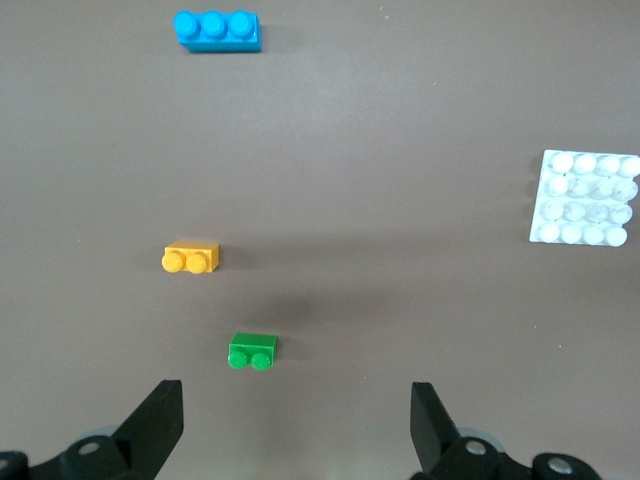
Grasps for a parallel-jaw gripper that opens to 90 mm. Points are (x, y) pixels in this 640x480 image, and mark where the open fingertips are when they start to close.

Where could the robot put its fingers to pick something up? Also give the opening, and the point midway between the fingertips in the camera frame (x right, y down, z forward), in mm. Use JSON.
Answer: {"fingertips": [[191, 281], [193, 229]], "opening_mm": 74, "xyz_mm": [-178, 16, 526]}

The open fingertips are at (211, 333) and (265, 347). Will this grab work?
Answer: No

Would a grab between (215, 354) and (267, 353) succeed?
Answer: No

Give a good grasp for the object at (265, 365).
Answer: [[227, 348], [279, 350]]

